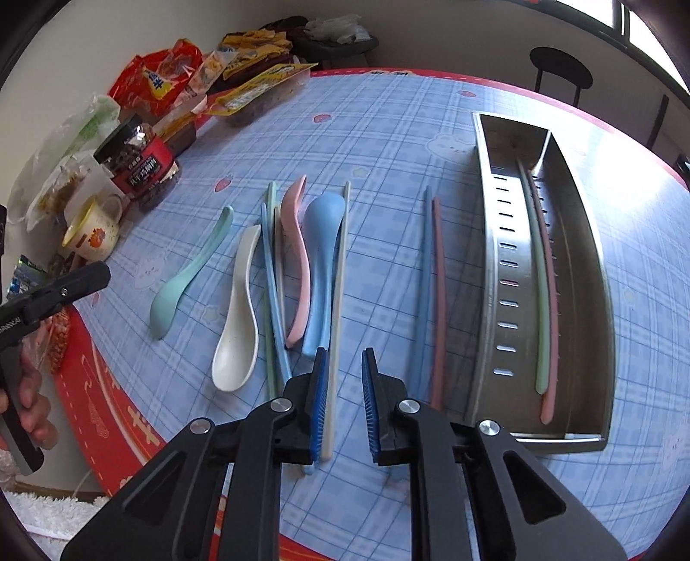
What margin of depth does the table near (388, 130) have over the white chopstick near (339, 302)? [cm] -> 8.6 cm
What margin of depth does the spot at (308, 178) have over the spot at (381, 290)? [cm] -> 7.0 cm
What margin of depth does the spot at (242, 268) have over the spot at (335, 468)? [cm] -> 5.9 cm
What margin of depth does the spot at (156, 208) have over the spot at (194, 343)? [cm] -> 11.9 cm
